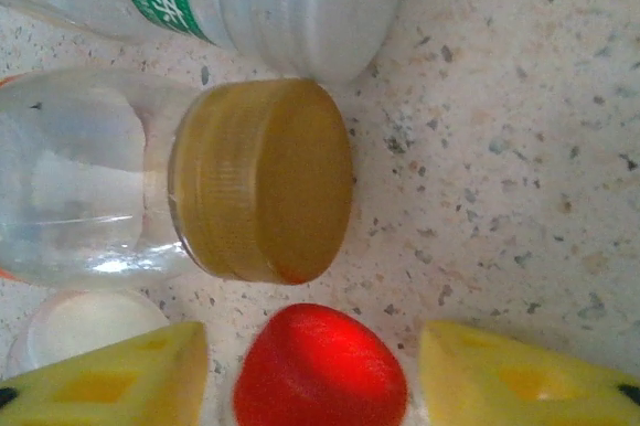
Q: left or right: gripper position relative to the white cap near (85,323) in the image?
A: Right.
Q: Someone wants to drag the red cap near (321,383) to the white cap near (85,323). Do they drag it right or left in the picture?
A: Left.
Q: The red cap near (321,383) is where the white cap near (85,323) needs to go. Does it have to move closer to the camera or farther from the camera?
A: Closer.
